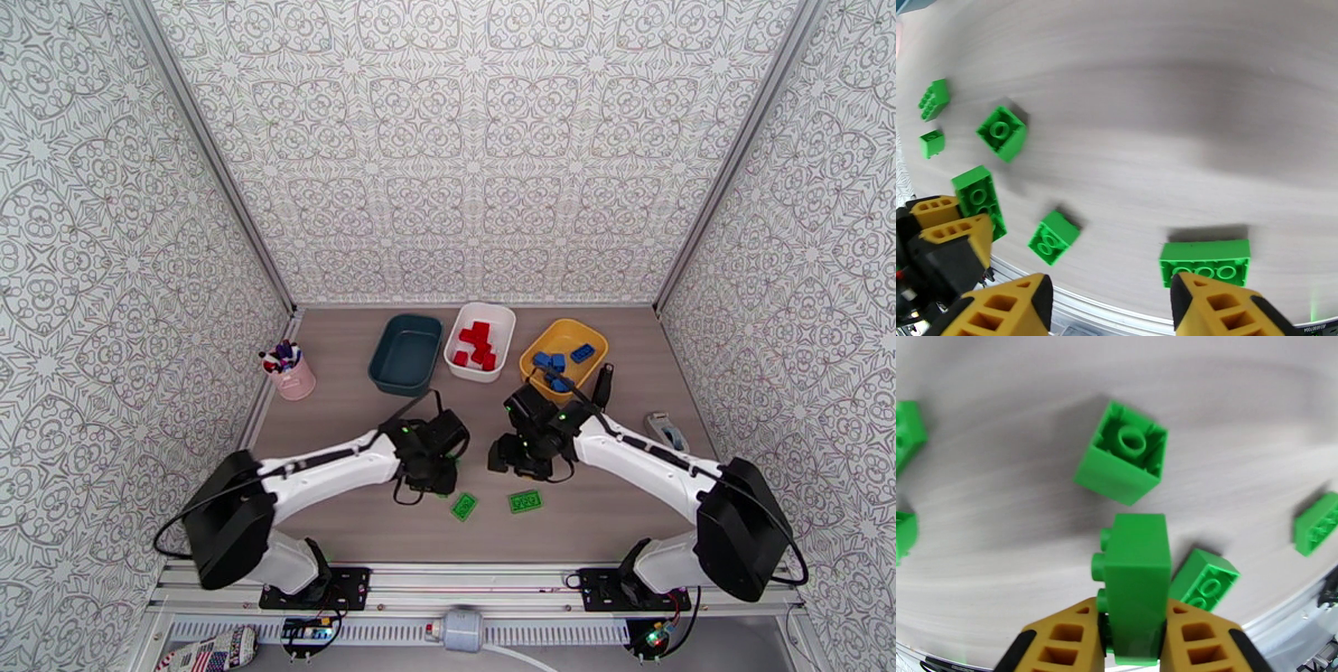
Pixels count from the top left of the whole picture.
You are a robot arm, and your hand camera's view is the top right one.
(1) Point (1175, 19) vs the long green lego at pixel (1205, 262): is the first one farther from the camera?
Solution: No
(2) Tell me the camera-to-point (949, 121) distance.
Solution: 22.0 cm
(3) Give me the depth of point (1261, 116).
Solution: 10.9 cm
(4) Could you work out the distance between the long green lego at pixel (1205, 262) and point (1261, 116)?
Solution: 9.9 cm
